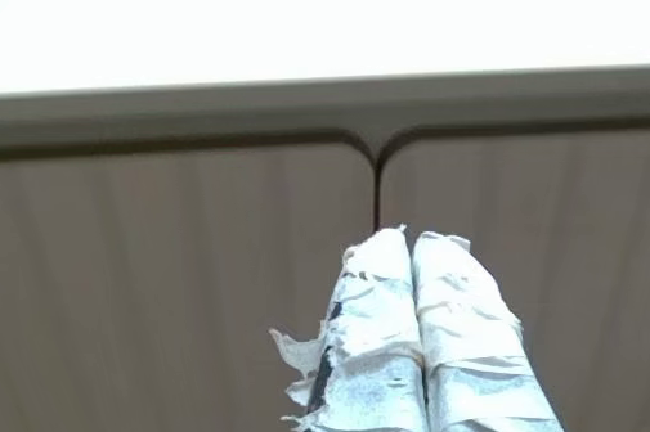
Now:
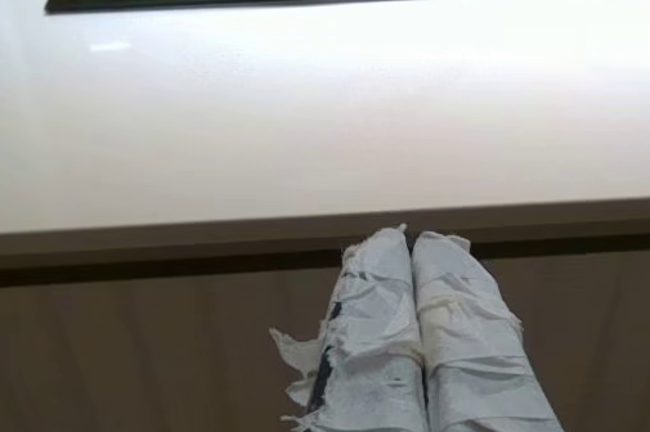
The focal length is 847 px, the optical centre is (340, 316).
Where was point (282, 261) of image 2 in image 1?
[275, 135]
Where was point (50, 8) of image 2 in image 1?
out of view
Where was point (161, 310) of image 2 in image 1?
[140, 191]
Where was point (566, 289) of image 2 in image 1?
[593, 173]
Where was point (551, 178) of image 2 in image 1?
[577, 42]
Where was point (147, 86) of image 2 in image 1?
out of view
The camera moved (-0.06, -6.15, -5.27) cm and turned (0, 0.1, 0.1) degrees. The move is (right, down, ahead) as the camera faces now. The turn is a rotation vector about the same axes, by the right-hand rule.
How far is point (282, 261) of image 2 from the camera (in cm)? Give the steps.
Match in image 1: (275, 135)
Lens distortion: small
With the camera's turn undone = (275, 135) rotated by (0, -0.1, -0.1) degrees = (273, 135)
Shift in y = 135 - 261 = -126 px
Pixels from centre = 135 - 316 = -181 px
Depth = (focal length * move down - pixels from centre * move ahead) / shift = (847 * (-6.15) - (-181) * (-5.27)) / (-126) = (-5209.05 - 953.87) / (-126) = -6162.92 / (-126) = 48.9 cm
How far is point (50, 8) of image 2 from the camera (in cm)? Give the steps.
Match in image 1: out of view, so can't triangulate
Estimated depth: about 65.6 cm
